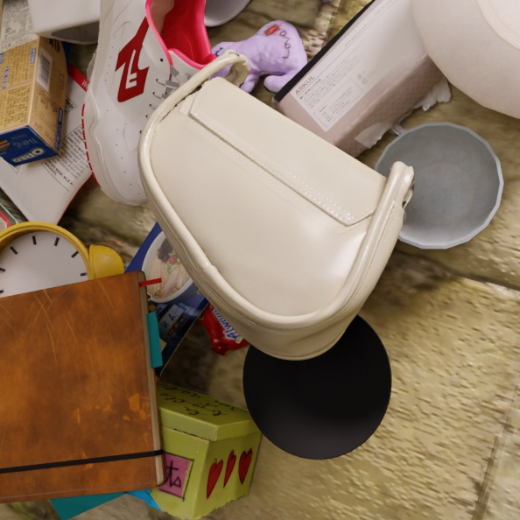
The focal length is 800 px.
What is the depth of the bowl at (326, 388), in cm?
66.5
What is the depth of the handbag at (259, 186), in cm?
64.6
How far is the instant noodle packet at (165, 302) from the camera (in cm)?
71.0
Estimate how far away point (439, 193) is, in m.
0.650
